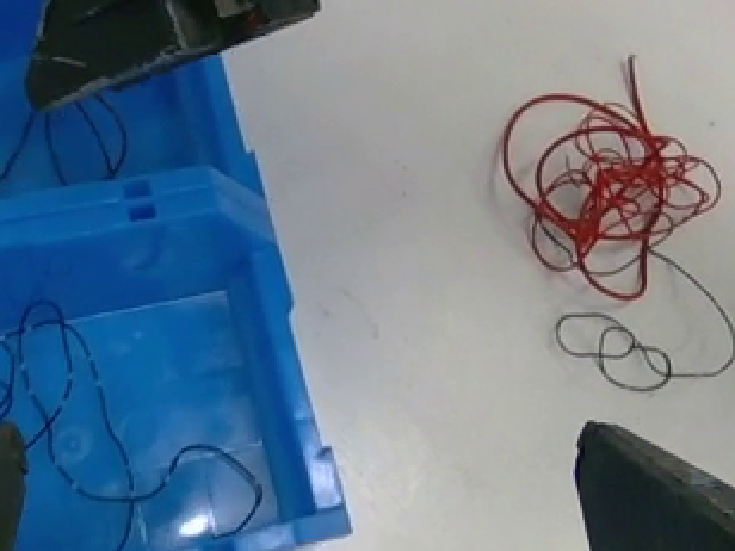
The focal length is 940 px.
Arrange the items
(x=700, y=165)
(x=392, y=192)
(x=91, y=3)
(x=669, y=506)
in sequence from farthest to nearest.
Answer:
(x=700, y=165) > (x=392, y=192) > (x=91, y=3) > (x=669, y=506)

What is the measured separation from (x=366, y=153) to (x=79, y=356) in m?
0.20

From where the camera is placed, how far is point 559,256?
54.9 centimetres

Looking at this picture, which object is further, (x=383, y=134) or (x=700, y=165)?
(x=700, y=165)

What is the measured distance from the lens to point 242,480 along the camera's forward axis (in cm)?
45.7

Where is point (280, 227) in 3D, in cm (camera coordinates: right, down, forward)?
(-4.8, -2.6, 51.3)

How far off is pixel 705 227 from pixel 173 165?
0.32 meters

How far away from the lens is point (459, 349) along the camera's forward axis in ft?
1.69

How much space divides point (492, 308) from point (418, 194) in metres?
0.08

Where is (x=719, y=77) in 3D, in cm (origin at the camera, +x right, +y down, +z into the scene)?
(22.4, -12.6, 61.9)

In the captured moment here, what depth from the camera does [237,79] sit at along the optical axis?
537 mm

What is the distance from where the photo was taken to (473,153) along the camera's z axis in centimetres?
55.7

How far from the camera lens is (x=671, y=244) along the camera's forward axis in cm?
57.0

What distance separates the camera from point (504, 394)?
20.20 inches

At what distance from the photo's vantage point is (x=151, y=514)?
442 millimetres

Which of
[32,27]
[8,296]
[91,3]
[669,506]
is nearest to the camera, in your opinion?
[669,506]

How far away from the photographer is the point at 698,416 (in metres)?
0.54

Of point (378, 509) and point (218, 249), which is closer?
point (218, 249)

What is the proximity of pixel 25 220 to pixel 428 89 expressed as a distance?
0.28m

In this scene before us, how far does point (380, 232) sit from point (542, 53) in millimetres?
164

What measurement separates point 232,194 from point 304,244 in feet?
0.36

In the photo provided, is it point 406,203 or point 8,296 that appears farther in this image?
point 406,203

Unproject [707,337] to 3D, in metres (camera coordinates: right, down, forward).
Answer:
(0.197, 0.037, 0.555)
